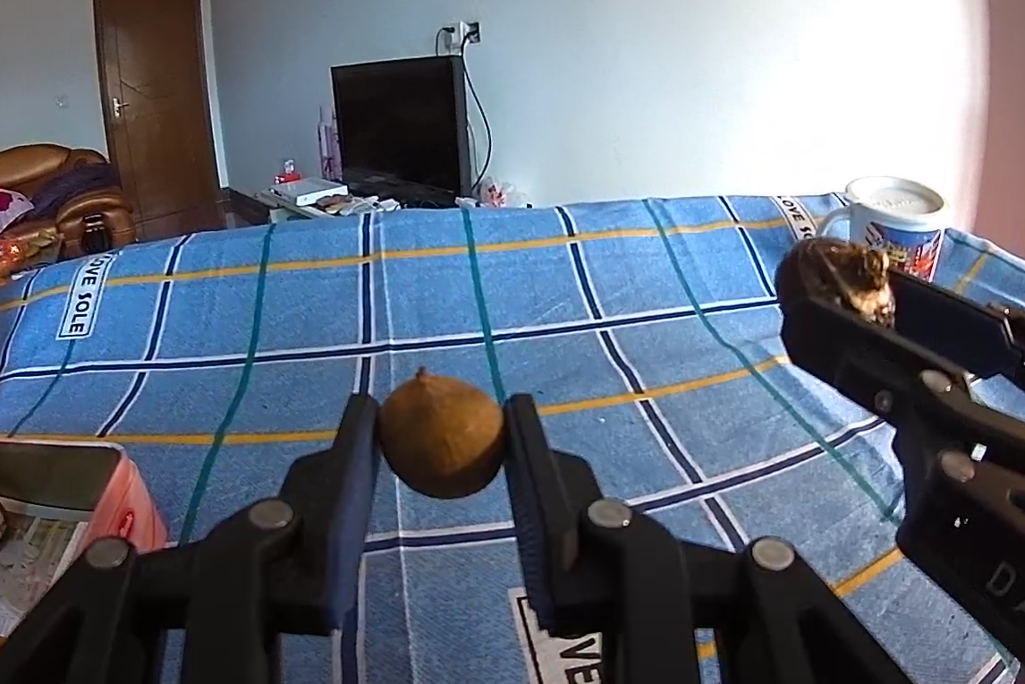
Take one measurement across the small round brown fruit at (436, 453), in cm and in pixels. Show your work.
Physical span ≈ 2.5 cm
Edges: (425, 495), (456, 378)
Span in pixels = sqrt((456 - 425)^2 + (495 - 378)^2) = 121 px
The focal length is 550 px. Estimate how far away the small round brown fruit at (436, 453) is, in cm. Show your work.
Distance = focal length * physical span / span in pixels = 550 * 2.5 / 121 = 11.4 cm
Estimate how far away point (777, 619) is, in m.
0.051
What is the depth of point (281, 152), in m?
3.212
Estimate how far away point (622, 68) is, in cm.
129.8
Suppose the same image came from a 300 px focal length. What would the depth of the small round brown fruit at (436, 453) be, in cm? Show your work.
Distance = focal length * physical span / span in pixels = 300 * 2.5 / 121 = 6.2 cm
